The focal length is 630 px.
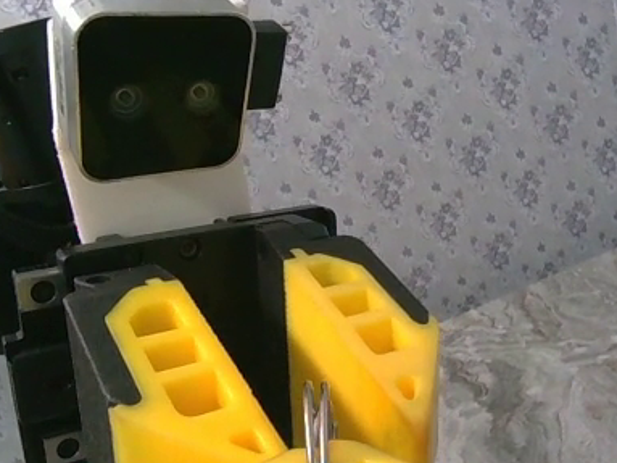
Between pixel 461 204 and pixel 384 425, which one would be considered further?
pixel 461 204

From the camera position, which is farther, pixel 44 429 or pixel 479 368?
pixel 479 368

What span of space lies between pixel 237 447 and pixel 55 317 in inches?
3.24

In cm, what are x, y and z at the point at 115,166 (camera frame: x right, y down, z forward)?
(-4.9, -1.6, 16.2)

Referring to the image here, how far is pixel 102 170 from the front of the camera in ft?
0.527

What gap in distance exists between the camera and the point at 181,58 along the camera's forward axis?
15.2cm

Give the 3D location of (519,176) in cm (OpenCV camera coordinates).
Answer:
(26.5, -6.8, 78.6)

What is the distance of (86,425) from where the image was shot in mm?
133

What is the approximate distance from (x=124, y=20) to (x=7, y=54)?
0.086 meters

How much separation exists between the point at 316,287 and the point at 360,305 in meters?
0.011

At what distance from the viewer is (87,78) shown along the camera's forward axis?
0.145 m

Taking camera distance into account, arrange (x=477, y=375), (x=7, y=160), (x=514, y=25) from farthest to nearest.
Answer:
(x=514, y=25), (x=477, y=375), (x=7, y=160)

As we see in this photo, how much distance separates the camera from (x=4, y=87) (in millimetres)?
207

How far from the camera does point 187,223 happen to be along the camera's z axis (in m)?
0.181

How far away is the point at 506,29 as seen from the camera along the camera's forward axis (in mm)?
737

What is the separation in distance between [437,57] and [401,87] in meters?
0.055

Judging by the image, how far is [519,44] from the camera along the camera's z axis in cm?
74.5
